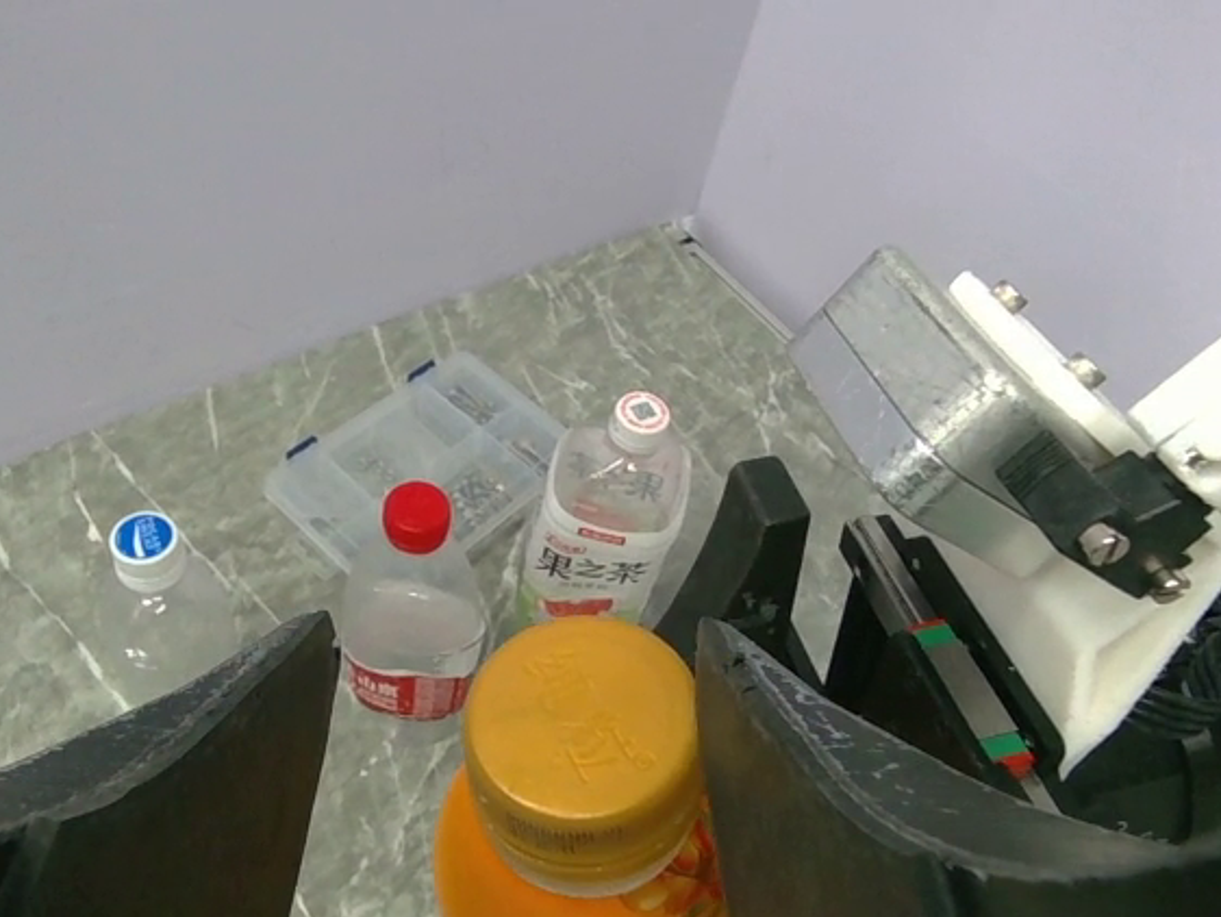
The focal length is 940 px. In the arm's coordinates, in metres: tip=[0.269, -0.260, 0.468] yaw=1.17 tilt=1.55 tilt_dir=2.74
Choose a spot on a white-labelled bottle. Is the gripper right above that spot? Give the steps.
White-labelled bottle: at (168, 624)
Spot straight below the gripper: (508, 665)
Error right in the picture ~ -0.136 m
Error up in the picture ~ 0.163 m
Picture right, in the arm's axes = (cos(yaw), sin(yaw)) = (cos(1.17), sin(1.17)) = (0.390, 0.921)
Picture up, in the arm's axes = (-sin(yaw), cos(yaw)) = (-0.921, 0.390)
Move = error right * picture right + error up * picture up = -0.136 * (0.390, 0.921) + 0.163 * (-0.921, 0.390) = (-0.203, -0.062) m
Target = tip + move = (0.269, -0.260) + (-0.203, -0.062) = (0.066, -0.322) m
Distance to move = sqrt((-0.203)**2 + (-0.062)**2) = 0.212 m
Lined up (within 0.02 m)? 0.212 >= 0.02, so no
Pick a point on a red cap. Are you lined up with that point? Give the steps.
Red cap: at (418, 511)
Spot straight below the gripper: (508, 665)
Error right in the picture ~ -0.023 m
Error up in the picture ~ 0.195 m
Picture right, in the arm's axes = (cos(yaw), sin(yaw)) = (cos(1.17), sin(1.17)) = (0.390, 0.921)
Picture up, in the arm's axes = (-sin(yaw), cos(yaw)) = (-0.921, 0.390)
Move = error right * picture right + error up * picture up = -0.023 * (0.390, 0.921) + 0.195 * (-0.921, 0.390) = (-0.189, 0.055) m
Target = tip + move = (0.269, -0.260) + (-0.189, 0.055) = (0.080, -0.205) m
Distance to move = sqrt((-0.189)**2 + 0.055**2) = 0.197 m
Lined up (within 0.02 m)? 0.197 >= 0.02, so no
